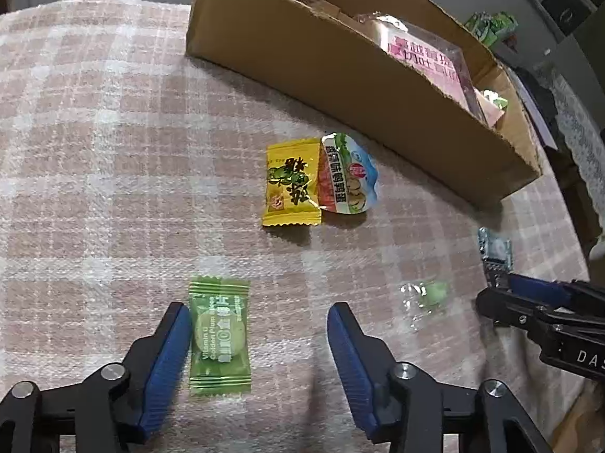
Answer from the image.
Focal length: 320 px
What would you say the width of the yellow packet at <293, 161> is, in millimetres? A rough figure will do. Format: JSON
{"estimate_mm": 23}

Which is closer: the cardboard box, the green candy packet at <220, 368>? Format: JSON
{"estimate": "green candy packet"}

